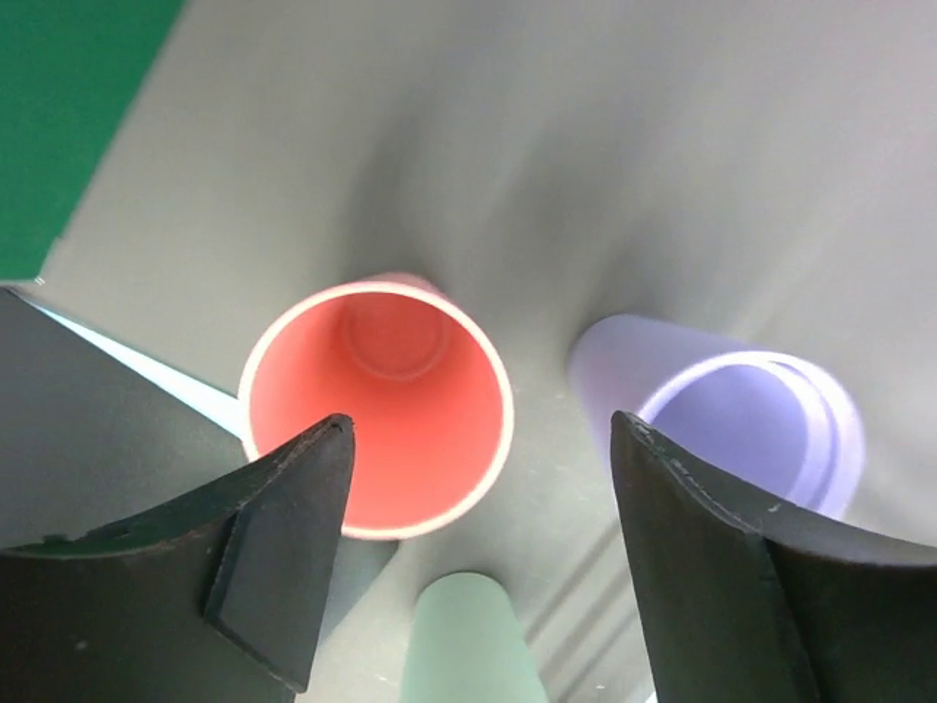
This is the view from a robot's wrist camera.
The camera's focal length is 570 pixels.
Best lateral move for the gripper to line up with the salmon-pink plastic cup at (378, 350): left.
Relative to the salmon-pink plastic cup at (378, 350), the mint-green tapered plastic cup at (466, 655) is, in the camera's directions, 4.9 centimetres to the right, 14.9 centimetres down and 3.7 centimetres back.
